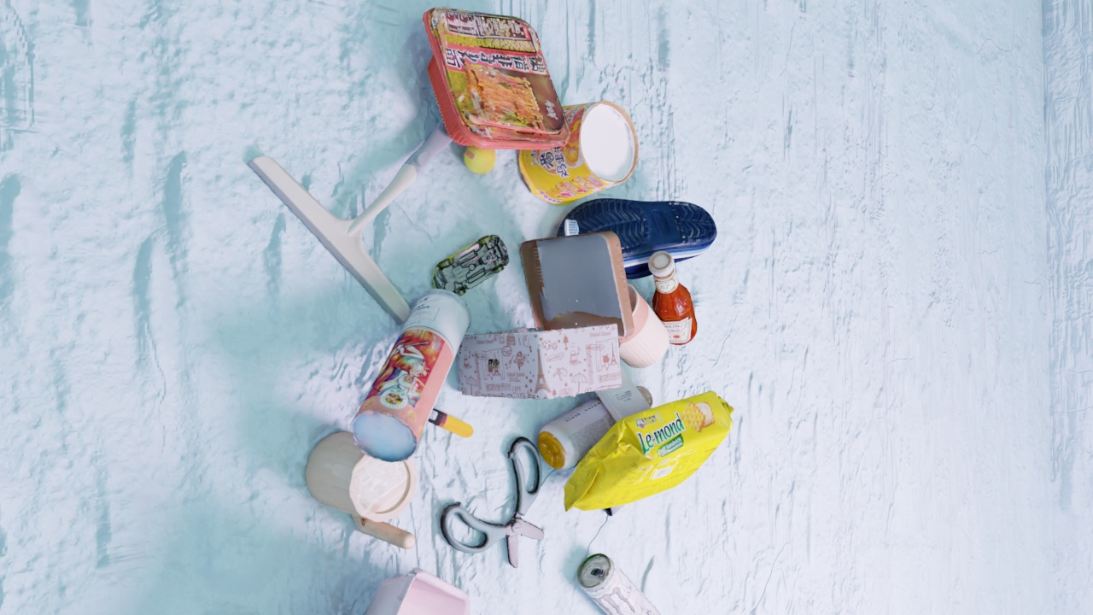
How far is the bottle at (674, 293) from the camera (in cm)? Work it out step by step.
Opposite edges: (649, 257), (690, 340)
Physical size across the line of sight ~ 13.3 cm
Size in pixels = sqrt((690 - 649)**2 + (340 - 257)**2) = 93 px
Focal length ~ 780 px
Distance from the camera = focal length * physical size / size in pixels = 780 * 13.3 / 93 = 111.5 cm
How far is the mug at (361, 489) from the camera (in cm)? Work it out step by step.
Opposite edges: (319, 441), (412, 547)
Physical size across the line of sight ~ 15.2 cm
Size in pixels = sqrt((412 - 319)**2 + (547 - 441)**2) = 141 px
Distance from the camera = focal length * physical size / size in pixels = 780 * 15.2 / 141 = 84.1 cm
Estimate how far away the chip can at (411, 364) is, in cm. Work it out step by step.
Opposite edges: (446, 290), (374, 457)
Physical size across the line of sight ~ 19.6 cm
Size in pixels = sqrt((446 - 374)**2 + (457 - 290)**2) = 182 px
Distance from the camera = focal length * physical size / size in pixels = 780 * 19.6 / 182 = 84.0 cm
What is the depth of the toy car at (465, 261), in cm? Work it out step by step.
Opposite edges: (434, 288), (505, 246)
Physical size across the line of sight ~ 10.3 cm
Size in pixels = sqrt((505 - 434)**2 + (288 - 246)**2) = 82 px
Distance from the camera = focal length * physical size / size in pixels = 780 * 10.3 / 82 = 98.0 cm
